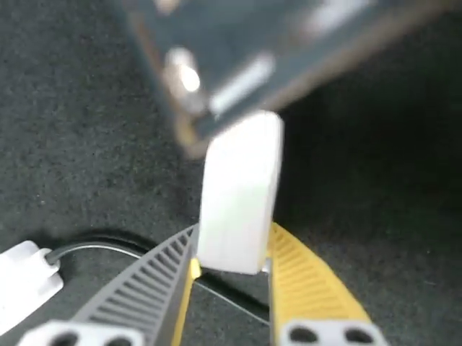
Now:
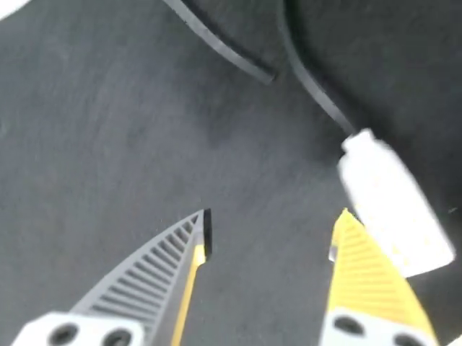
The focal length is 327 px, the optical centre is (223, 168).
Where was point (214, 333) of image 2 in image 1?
out of view
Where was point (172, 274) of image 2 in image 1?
on the gripper
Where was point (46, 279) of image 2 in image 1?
out of view
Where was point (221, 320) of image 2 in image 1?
out of view
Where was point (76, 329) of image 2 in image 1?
on the gripper
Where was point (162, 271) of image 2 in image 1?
on the gripper
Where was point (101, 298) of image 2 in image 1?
on the gripper
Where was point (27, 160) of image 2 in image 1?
out of view
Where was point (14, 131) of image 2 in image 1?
out of view
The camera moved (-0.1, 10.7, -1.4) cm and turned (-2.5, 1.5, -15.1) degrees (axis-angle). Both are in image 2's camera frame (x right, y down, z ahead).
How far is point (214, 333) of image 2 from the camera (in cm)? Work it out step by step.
In image 1: out of view, so can't triangulate
Estimated depth ≈ 19.6 cm
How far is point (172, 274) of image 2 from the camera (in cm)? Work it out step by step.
In image 1: it moves with the camera, so can't triangulate
Estimated depth ≈ 9.6 cm
